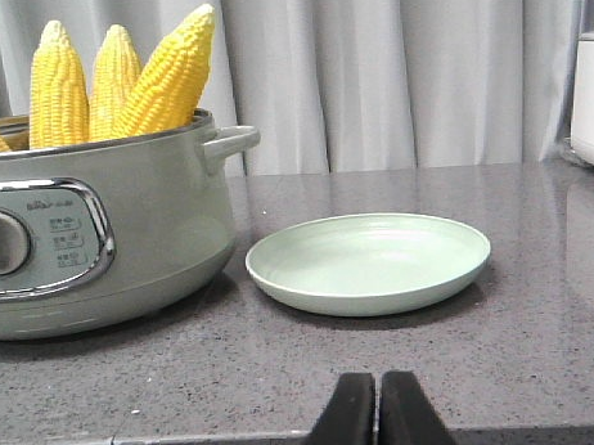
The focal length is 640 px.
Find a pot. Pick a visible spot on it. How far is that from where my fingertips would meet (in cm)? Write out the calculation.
Where the fingertips would meet: pixel (381, 419), depth ~ 12.0 cm
Pot: pixel (91, 236), depth ~ 40.8 cm
Ahead = object depth - fingertip depth = 40.8 - 12.0 = 28.8 cm
Right of the fingertips ~ -18.4 cm
Down from the fingertips ~ -4.6 cm
Total distance = sqrt(ahead**2 + right**2 + down**2) = sqrt(28.8**2 + (-18.4)**2 + (-4.6)**2) = 34.5 cm
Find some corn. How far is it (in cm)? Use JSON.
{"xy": [58, 75], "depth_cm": 54.9}
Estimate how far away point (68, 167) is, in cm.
39.9
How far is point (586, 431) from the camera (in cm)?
33.7
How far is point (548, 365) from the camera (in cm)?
39.0
